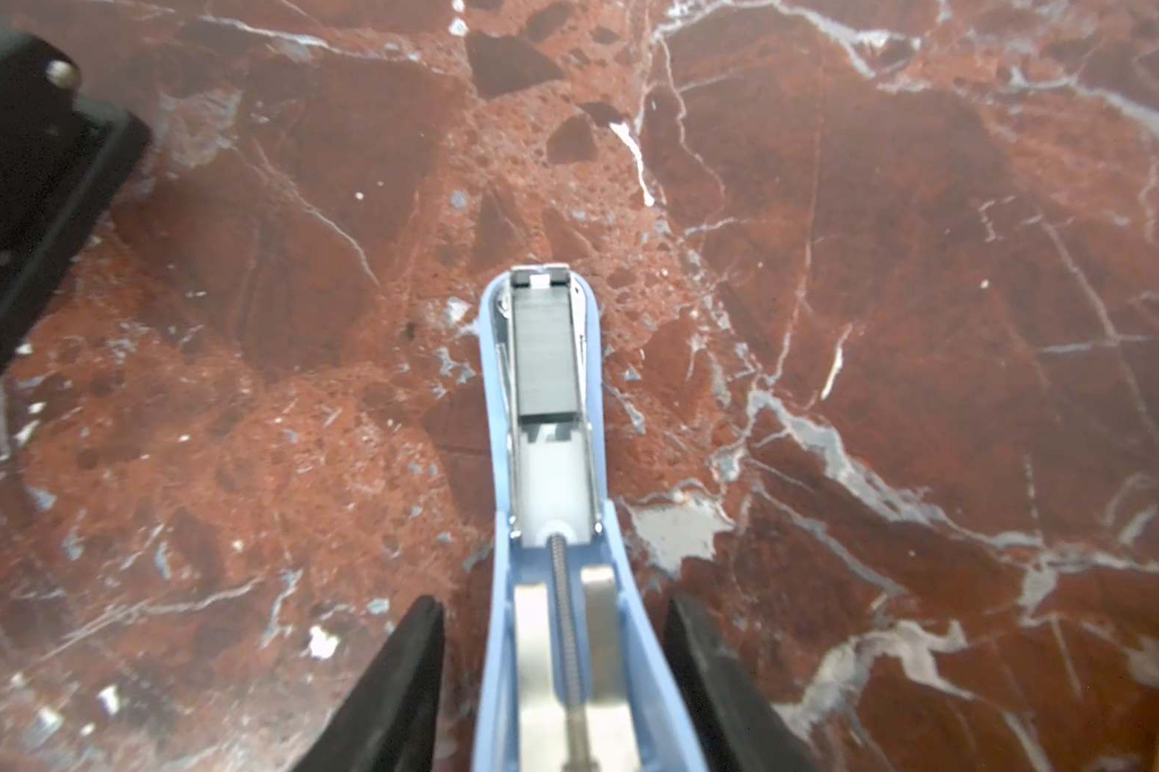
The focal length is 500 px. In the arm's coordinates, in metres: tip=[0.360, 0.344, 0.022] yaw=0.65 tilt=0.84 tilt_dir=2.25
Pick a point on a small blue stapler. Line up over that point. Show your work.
Small blue stapler: at (493, 656)
Spot straight below the gripper: (542, 620)
Offset right in the image ≈ -0.007 m
Offset up in the image ≈ -0.003 m
Image right, in the arm's axes = (cos(yaw), sin(yaw)) = (cos(0.65), sin(0.65)) = (0.796, 0.605)
Image up, in the arm's axes = (-sin(yaw), cos(yaw)) = (-0.605, 0.796)
Move = offset right × image right + offset up × image up = -0.007 × (0.796, 0.605) + (-0.003) × (-0.605, 0.796) = (-0.004, -0.007) m
Target = tip + move = (0.360, 0.344) + (-0.004, -0.007) = (0.356, 0.337) m
Length of the move = √((-0.004)² + (-0.007)²) = 0.008 m
Lined up before the move (within 0.02 m)? 0.008 < 0.02, so yes
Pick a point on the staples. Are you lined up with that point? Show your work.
Staples: at (542, 349)
Spot straight below the gripper: (542, 620)
Offset right in the image ≈ 0.001 m
Offset up in the image ≈ 0.049 m
Image right, in the arm's axes = (cos(yaw), sin(yaw)) = (cos(0.65), sin(0.65)) = (0.796, 0.605)
Image up, in the arm's axes = (-sin(yaw), cos(yaw)) = (-0.605, 0.796)
Move = offset right × image right + offset up × image up = 0.001 × (0.796, 0.605) + 0.049 × (-0.605, 0.796) = (-0.029, 0.040) m
Target = tip + move = (0.360, 0.344) + (-0.029, 0.040) = (0.331, 0.384) m
Length of the move = √((-0.029)² + 0.040²) = 0.049 m
Lined up (within 0.02 m)? 0.049 ≥ 0.02, so no
